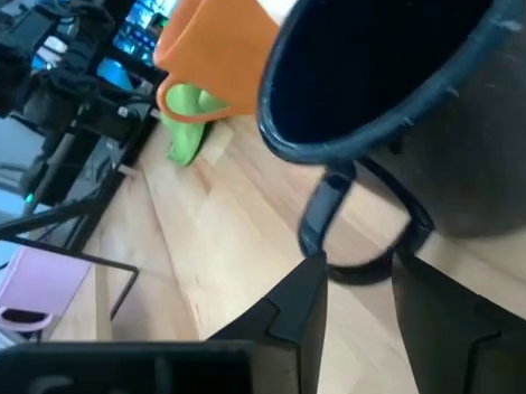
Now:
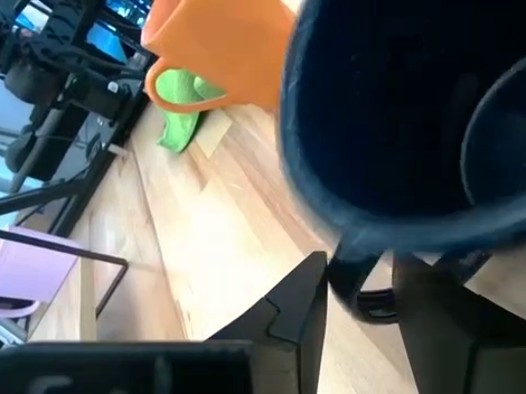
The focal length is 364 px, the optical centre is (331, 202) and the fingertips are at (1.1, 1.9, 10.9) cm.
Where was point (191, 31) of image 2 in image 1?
[199, 48]
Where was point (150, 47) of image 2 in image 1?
[162, 65]
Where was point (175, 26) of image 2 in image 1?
[184, 44]
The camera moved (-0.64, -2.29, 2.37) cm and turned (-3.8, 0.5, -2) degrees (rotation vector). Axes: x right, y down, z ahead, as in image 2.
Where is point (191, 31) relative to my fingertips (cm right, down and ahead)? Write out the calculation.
In image 1: (199, 48)
Lens distortion: small
Corrected for the turn = (199, 48) rotated by (3.8, -0.5, 2) degrees = (197, 13)
Parallax in y = 13 - 31 = -18 px
Pixels from centre = 13 - 202 = -189 px
Depth = (focal length * move down - pixels from centre * move ahead) / parallax = (364 * (-2.29) - (-189) * 2.37) / (-18) = (-833.56 - (-447.93)) / (-18) = -385.63 / (-18) = 21.4 cm
Right of the camera = (x - centre x) * depth / focal length = (191 - 331) * 21.4 / 364 = -8.2 cm
Down from the camera = (y - centre y) * depth / focal length = (31 - 202) * 21.4 / 364 = -10.1 cm
From the fingertips = (right, down, depth) - fingertips = (-8.2, -10.1, 21.4) - (1.1, 1.9, 10.9) = (-9.3, -12.0, 10.5) cm
Between the fingers? no
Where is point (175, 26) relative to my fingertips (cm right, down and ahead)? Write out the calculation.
In image 1: (184, 44)
Lens distortion: small
Corrected for the turn = (184, 44) rotated by (3.8, -0.5, 2) degrees = (182, 8)
Parallax in y = 8 - 26 = -18 px
Pixels from centre = 8 - 202 = -194 px
Depth = (focal length * move down - pixels from centre * move ahead) / parallax = (364 * (-2.29) - (-194) * 2.37) / (-18) = (-833.56 - (-459.78)) / (-18) = -373.78 / (-18) = 20.8 cm
Right of the camera ~ -9.0 cm
Down from the camera ~ -10.2 cm
From the fingertips = (right, down, depth) - fingertips = (-9.0, -10.2, 20.8) - (1.1, 1.9, 10.9) = (-10.1, -12.1, 9.9) cm
Between the fingers? no
